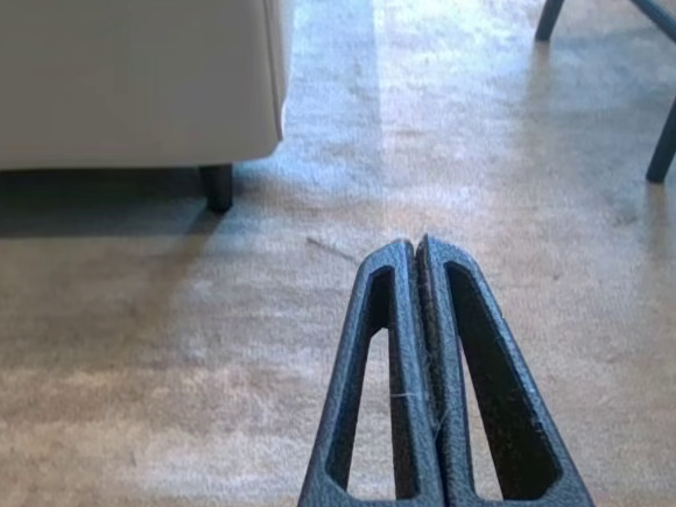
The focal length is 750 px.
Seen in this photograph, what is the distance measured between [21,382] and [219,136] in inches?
14.32

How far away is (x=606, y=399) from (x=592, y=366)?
0.145 ft

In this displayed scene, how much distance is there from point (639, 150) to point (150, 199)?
70.8 centimetres

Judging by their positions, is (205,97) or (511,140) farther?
(511,140)

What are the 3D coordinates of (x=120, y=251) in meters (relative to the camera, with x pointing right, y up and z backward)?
(-0.286, 0.000, -0.998)

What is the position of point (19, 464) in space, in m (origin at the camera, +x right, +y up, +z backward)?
(-0.343, -0.228, -0.803)

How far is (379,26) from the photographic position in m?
1.319

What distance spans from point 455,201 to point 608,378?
0.325 meters

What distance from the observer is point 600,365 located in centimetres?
86.6

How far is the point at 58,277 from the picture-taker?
97.0 cm

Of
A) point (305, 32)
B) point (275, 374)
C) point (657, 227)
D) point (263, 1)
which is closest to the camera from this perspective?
point (263, 1)

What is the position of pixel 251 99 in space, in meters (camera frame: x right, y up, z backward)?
(-0.094, 0.164, -0.829)

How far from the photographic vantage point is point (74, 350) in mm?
897

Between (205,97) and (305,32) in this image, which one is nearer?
(205,97)

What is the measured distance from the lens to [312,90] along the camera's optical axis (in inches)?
47.54

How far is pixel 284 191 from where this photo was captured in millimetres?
1062

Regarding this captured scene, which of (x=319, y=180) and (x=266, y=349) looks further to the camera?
(x=319, y=180)

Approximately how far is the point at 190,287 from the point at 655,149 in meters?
0.660

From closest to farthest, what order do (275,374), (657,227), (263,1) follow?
(263,1) → (275,374) → (657,227)

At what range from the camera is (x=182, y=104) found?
0.829m

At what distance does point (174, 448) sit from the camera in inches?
31.93

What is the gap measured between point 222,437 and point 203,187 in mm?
365

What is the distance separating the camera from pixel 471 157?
1.103m
